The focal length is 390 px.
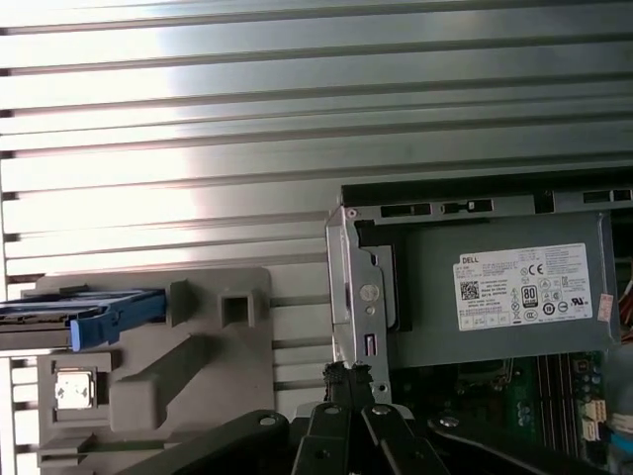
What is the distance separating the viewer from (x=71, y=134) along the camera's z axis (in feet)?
1.22

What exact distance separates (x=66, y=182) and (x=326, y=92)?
265 millimetres

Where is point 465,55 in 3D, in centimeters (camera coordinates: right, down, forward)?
(14.7, -18.4, 38.2)

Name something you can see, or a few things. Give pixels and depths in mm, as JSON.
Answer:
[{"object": "disk", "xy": [36, 339], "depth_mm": 215}]

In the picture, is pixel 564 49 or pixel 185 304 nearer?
pixel 185 304

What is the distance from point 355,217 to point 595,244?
140 millimetres

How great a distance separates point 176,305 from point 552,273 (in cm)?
28.4

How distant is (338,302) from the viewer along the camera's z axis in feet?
1.18

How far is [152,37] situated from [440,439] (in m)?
0.42

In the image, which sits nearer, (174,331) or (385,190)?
(385,190)

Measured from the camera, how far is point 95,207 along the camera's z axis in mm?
372

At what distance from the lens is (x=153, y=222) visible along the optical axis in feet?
1.22

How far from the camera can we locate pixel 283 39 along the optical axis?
1.243ft

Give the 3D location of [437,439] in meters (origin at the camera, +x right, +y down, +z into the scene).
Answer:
(0.033, 0.054, 0.107)

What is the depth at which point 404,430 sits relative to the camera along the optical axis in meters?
0.10

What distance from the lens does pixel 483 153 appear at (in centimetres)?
38.0

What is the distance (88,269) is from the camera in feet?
1.22

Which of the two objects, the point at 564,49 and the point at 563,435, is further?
the point at 564,49
